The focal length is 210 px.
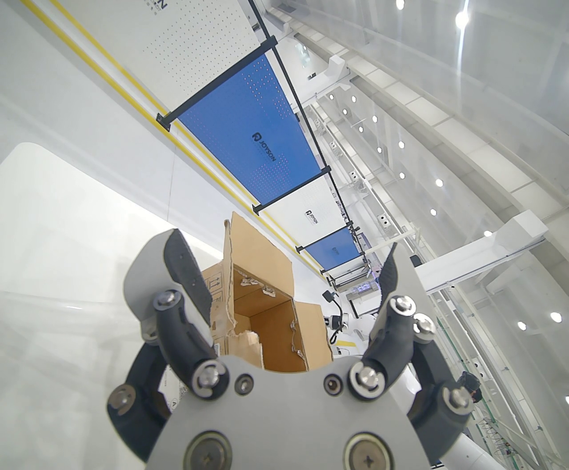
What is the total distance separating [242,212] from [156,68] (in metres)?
1.546

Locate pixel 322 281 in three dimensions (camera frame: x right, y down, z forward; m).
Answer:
(0.762, 1.053, 4.846)

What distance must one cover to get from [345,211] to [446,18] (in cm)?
562.3

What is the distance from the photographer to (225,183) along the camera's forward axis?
2494 millimetres

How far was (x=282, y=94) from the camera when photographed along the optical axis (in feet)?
6.368

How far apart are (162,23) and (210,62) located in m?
0.394

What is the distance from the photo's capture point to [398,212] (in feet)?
23.361

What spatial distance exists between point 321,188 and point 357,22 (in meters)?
7.557

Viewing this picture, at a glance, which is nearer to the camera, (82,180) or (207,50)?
(82,180)

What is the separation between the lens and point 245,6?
141.8cm

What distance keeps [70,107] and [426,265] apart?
6.861m

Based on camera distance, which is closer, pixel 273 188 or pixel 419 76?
pixel 273 188

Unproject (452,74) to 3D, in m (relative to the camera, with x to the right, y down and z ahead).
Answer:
(4.409, -4.340, 5.319)

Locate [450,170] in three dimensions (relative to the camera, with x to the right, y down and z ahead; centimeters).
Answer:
(508.2, -204.2, 649.1)

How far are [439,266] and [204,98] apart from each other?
6.298m

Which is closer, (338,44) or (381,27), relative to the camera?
(381,27)

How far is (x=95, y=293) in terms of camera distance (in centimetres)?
32.6

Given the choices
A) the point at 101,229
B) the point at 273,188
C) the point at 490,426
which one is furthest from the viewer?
the point at 490,426

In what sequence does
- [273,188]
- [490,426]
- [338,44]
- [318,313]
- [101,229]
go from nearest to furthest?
[101,229]
[318,313]
[273,188]
[490,426]
[338,44]

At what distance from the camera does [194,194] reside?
1.829 meters

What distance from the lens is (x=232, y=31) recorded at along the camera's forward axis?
151.2cm

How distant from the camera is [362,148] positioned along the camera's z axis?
7.834 metres

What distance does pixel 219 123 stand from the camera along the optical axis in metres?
2.041
